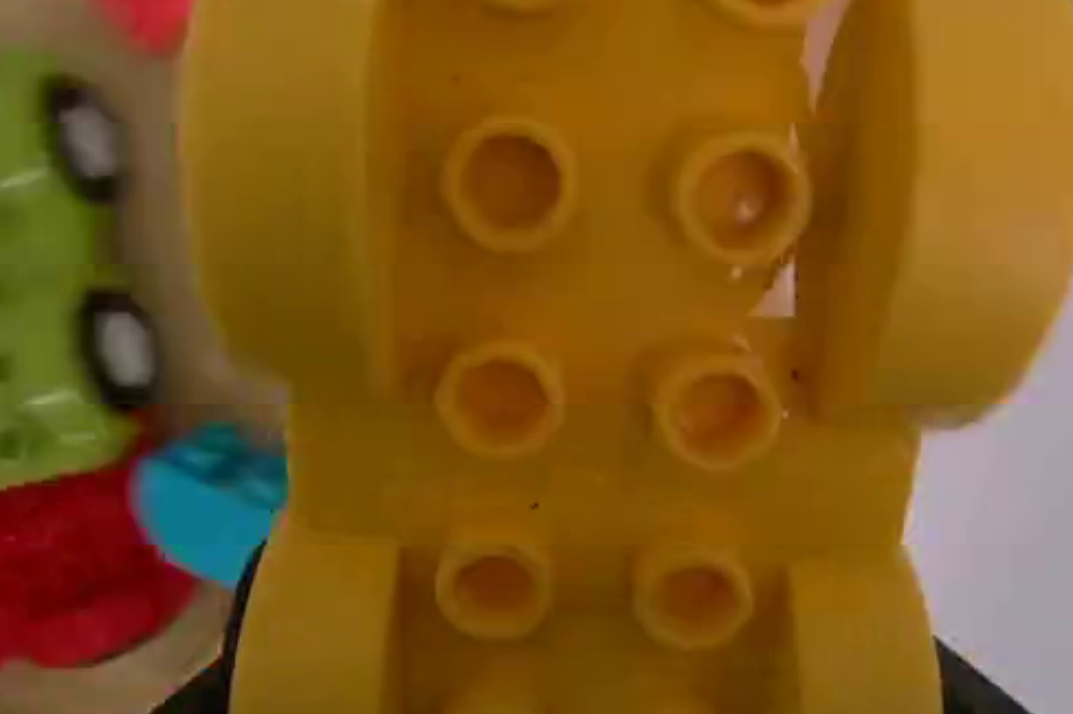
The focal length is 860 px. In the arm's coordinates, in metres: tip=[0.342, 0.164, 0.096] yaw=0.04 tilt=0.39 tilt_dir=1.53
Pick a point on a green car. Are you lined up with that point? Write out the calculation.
Green car: at (3, 350)
Going straight down, the gripper lands at: (575, 653)
Error right in the image ≈ -0.112 m
Error up in the image ≈ 0.028 m
Image right, in the arm's axes = (cos(yaw), sin(yaw)) = (cos(0.04), sin(0.04)) = (0.999, 0.040)
Image up, in the arm's axes = (-sin(yaw), cos(yaw)) = (-0.040, 0.999)
Move = error right × image right + error up × image up = -0.112 × (0.999, 0.040) + 0.028 × (-0.040, 0.999) = (-0.113, 0.023) m
Goal = tip + move = (0.342, 0.164) + (-0.113, 0.023) = (0.229, 0.187) m
Length of the move = √((-0.113)² + 0.023²) = 0.115 m
Lined up (within 0.02 m)? 0.115 ≥ 0.02, so no
